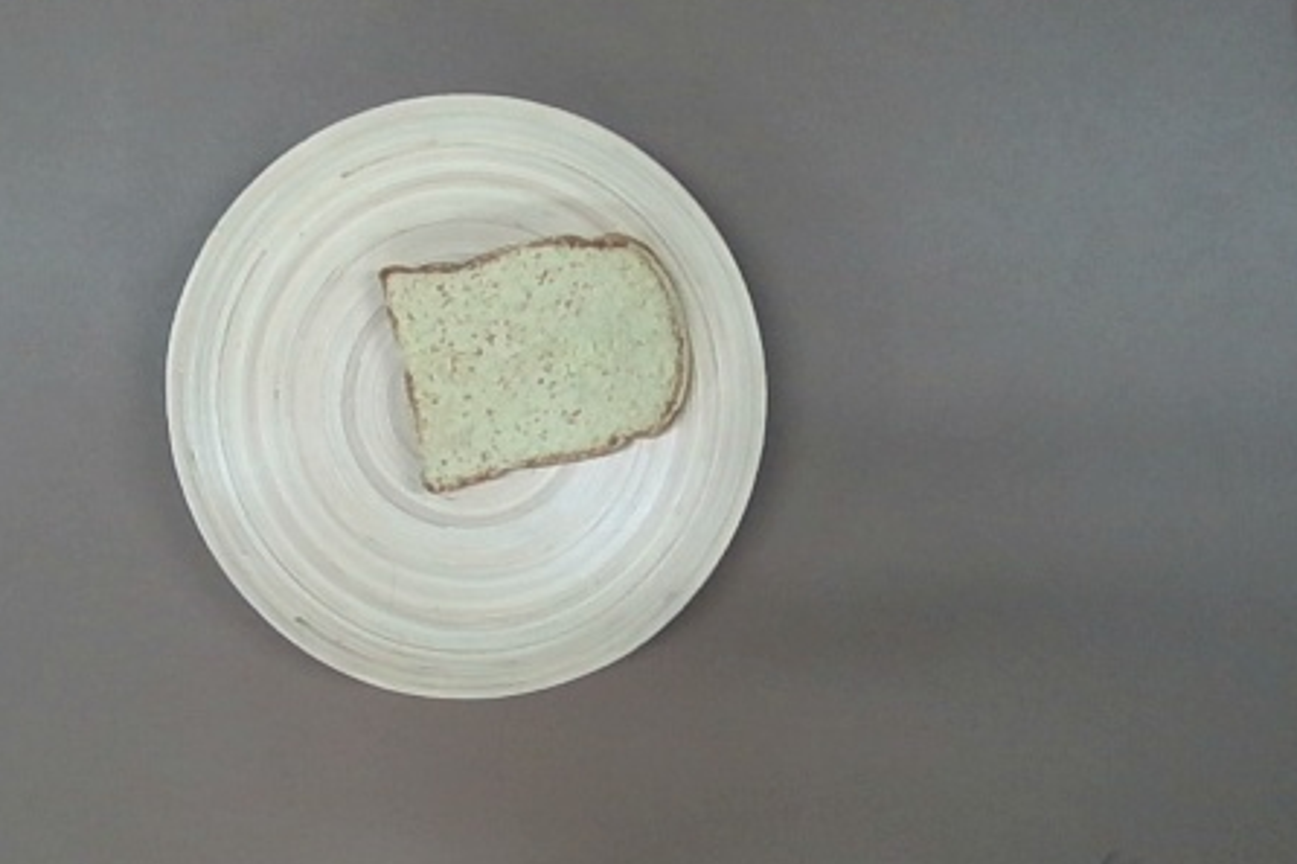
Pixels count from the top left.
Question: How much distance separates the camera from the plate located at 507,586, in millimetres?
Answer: It's 601 mm away.

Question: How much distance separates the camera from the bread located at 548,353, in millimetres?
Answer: It's 567 mm away.

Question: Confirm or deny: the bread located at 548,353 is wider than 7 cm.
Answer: yes

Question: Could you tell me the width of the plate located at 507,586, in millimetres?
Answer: roughly 299 mm

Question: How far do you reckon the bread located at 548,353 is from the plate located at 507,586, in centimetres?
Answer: Just about 12.5 cm.

